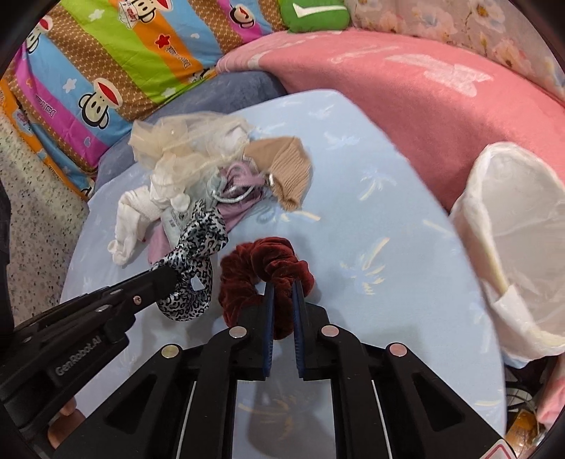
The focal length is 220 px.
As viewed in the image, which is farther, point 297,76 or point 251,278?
point 297,76

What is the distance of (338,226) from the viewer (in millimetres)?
188

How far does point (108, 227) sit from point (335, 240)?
400mm

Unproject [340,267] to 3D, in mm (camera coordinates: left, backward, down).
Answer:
(-44, -167, 24)

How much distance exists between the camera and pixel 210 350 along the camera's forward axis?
6.5cm

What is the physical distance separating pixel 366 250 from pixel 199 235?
129 millimetres

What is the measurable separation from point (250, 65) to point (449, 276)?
82.7cm

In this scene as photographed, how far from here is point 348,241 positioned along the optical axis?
0.581 feet

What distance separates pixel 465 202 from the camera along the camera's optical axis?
0.144 metres

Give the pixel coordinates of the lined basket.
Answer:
[511,247]

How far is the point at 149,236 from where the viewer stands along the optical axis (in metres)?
0.255

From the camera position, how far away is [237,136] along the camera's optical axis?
0.842 ft

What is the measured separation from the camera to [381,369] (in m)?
0.064

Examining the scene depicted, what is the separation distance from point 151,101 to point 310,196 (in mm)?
919

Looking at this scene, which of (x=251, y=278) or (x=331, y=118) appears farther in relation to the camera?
(x=331, y=118)

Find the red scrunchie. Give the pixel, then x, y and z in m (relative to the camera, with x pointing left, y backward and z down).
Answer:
(265,261), at (0.012, -0.136, 0.015)

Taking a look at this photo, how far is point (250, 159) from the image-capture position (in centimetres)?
21.6

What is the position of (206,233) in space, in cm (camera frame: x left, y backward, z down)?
(5.6, -15.1, -0.3)

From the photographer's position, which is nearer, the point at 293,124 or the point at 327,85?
the point at 293,124
